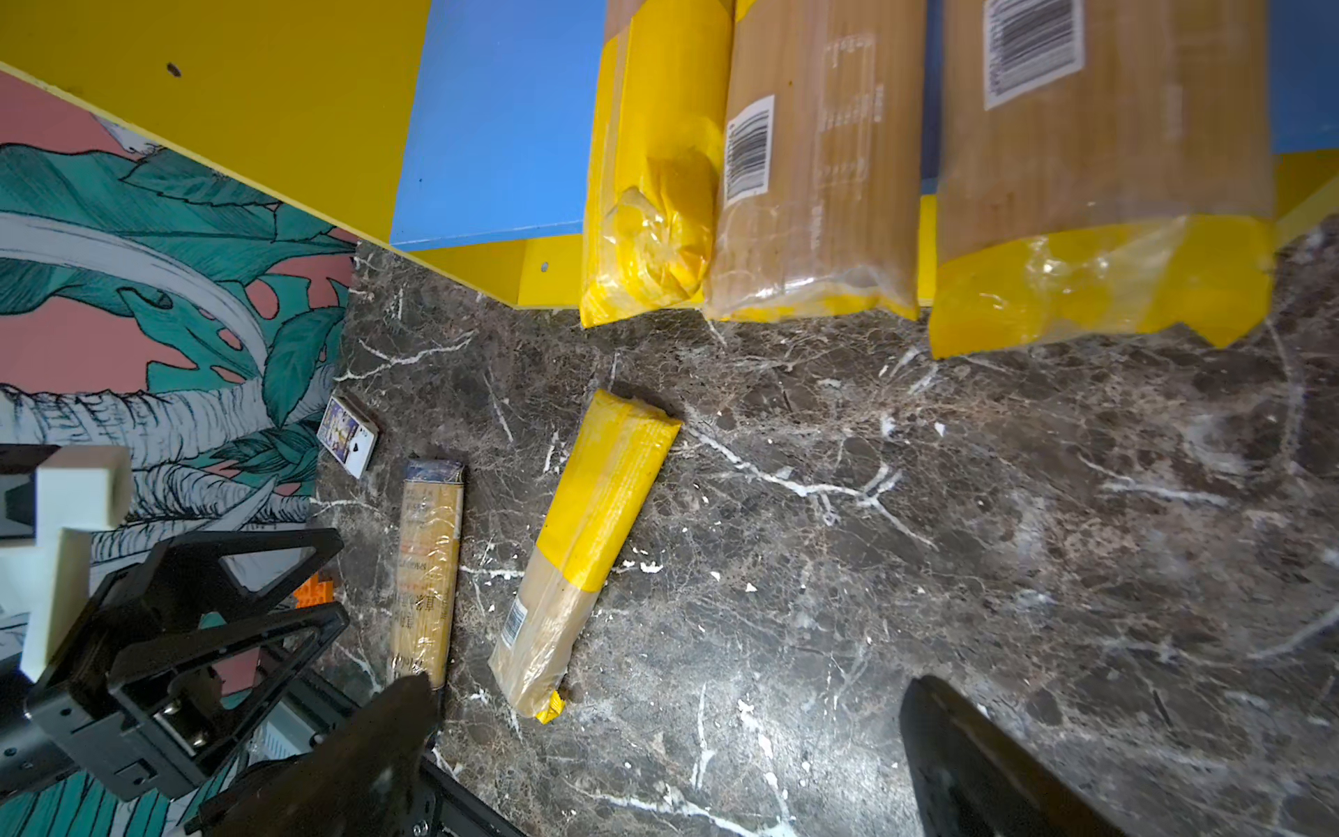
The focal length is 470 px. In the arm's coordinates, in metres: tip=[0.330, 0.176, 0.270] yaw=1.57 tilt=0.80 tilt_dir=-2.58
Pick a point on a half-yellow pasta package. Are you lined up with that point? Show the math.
Half-yellow pasta package: at (657, 141)
Going straight down, the gripper lands at: (848, 579)
Error right in the image: about -0.041 m
Error up in the image: about 0.187 m
Image right, in the arm's axes = (cos(yaw), sin(yaw)) = (cos(1.57), sin(1.57)) = (0.001, 1.000)
Image up, in the arm's axes = (-sin(yaw), cos(yaw)) = (-1.000, 0.001)
Move = error right * image right + error up * image up = -0.041 * (0.001, 1.000) + 0.187 * (-1.000, 0.001) = (-0.187, -0.041) m
New position = tip + move = (0.330, 0.176) + (-0.187, -0.041) = (0.143, 0.135) m
Distance to move = sqrt((-0.187)^2 + (-0.041)^2) = 0.191 m
Lined up (within 0.02 m)? 0.191 >= 0.02, so no
